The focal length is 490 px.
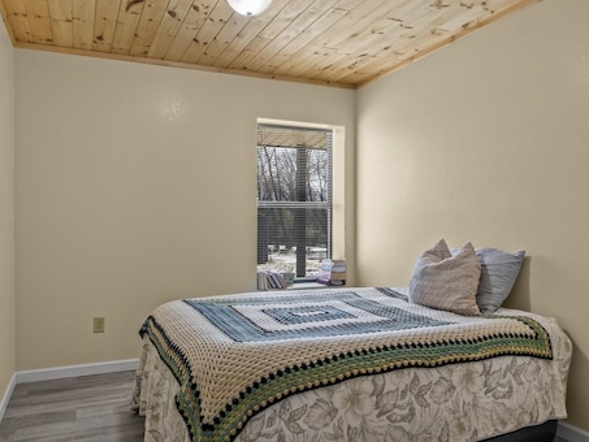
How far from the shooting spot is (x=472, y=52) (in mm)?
3322

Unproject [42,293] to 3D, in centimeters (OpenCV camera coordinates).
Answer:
(-185, 53, 354)

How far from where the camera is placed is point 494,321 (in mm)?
2506

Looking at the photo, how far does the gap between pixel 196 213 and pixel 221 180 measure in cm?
35

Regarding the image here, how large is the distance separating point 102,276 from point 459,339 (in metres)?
2.65

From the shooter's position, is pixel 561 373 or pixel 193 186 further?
pixel 193 186

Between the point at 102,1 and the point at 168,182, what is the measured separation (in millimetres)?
1443

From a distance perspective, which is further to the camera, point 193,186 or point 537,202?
point 193,186

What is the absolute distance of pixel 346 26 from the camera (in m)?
3.24

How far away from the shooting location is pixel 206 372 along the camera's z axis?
1.84 m

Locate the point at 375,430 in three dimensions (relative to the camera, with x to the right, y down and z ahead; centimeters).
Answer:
(32, 84, 196)

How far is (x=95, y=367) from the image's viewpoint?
367 centimetres

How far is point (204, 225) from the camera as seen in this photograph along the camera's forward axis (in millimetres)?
4045

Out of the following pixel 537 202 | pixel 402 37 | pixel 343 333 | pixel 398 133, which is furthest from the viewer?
pixel 398 133

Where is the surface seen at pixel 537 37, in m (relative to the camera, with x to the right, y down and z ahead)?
(1.40, -1.06, 2.88)

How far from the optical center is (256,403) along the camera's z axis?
1742 mm

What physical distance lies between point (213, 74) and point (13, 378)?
9.01 feet

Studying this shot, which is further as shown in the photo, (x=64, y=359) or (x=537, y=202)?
(x=64, y=359)

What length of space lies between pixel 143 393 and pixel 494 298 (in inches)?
82.6

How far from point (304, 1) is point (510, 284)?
203cm

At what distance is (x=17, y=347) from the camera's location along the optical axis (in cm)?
347

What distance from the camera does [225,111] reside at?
4122 millimetres

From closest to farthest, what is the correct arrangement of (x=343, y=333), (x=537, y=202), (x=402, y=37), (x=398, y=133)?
(x=343, y=333)
(x=537, y=202)
(x=402, y=37)
(x=398, y=133)
